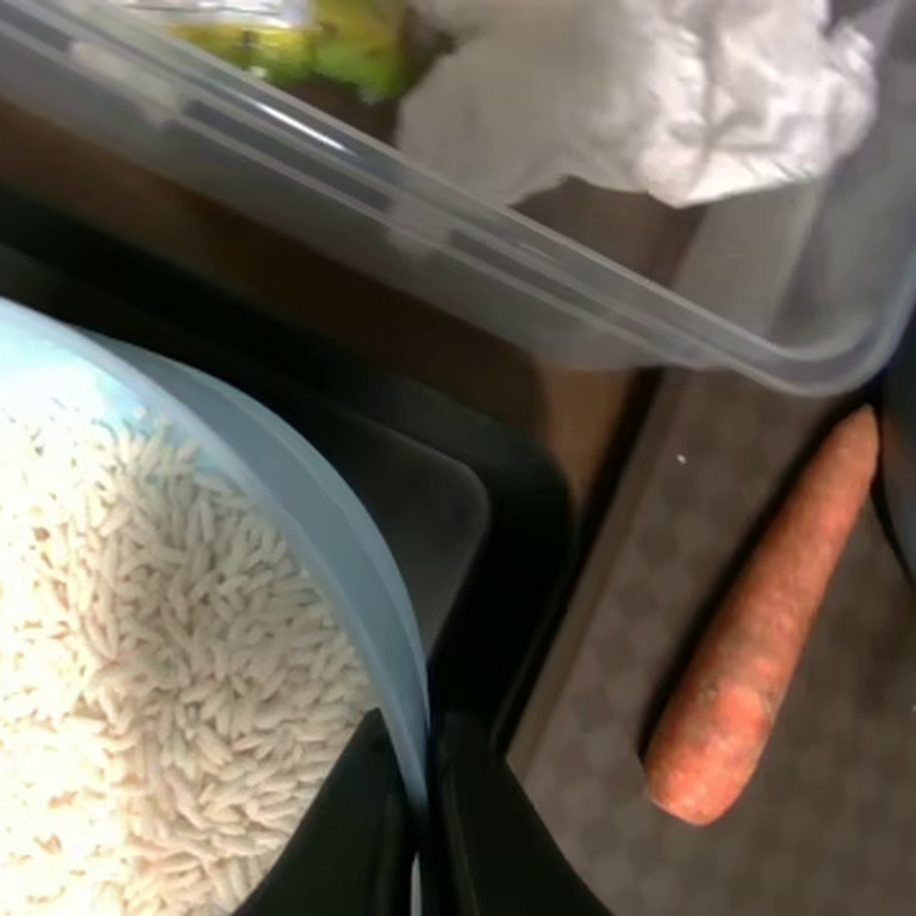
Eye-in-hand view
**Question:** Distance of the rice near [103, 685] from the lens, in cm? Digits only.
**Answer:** 12.0

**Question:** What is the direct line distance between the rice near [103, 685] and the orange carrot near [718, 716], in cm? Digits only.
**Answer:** 17.1

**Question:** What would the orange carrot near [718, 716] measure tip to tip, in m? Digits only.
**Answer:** 0.127

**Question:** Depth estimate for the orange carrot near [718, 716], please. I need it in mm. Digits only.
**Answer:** 225

